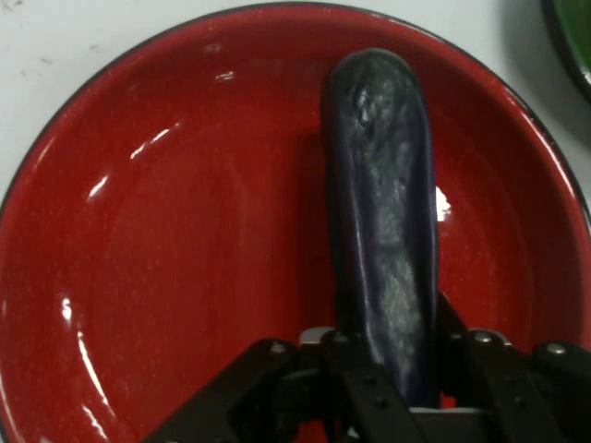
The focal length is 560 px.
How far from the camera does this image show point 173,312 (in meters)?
0.25

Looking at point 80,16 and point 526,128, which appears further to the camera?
point 80,16

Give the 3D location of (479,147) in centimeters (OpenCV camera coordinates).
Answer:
(7.9, -3.2, 24.1)

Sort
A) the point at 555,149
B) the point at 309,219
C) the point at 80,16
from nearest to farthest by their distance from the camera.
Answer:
the point at 555,149 → the point at 309,219 → the point at 80,16

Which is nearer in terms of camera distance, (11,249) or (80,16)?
(11,249)

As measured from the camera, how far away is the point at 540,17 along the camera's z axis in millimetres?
272

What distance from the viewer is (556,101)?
0.860 feet

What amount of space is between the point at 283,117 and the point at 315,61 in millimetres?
30

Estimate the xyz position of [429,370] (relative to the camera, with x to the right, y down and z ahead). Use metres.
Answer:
(0.037, 0.042, 0.156)

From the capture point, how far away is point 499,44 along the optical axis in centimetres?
27.2

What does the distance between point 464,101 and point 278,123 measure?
0.08 meters

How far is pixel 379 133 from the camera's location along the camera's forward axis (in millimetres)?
167

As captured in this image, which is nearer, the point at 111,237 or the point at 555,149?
the point at 555,149

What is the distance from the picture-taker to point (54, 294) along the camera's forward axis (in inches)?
9.73

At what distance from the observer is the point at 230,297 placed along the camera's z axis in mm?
252

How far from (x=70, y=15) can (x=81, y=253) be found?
0.438 ft

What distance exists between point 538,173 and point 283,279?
0.12m

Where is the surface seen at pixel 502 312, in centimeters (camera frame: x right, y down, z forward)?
(8.7, 3.9, 23.8)

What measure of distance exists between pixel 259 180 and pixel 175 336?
0.08 m

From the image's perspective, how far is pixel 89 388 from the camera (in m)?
0.24

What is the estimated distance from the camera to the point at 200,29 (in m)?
0.24

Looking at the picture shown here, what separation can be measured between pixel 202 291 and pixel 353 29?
132 mm

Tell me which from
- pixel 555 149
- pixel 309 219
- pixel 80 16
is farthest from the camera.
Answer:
pixel 80 16
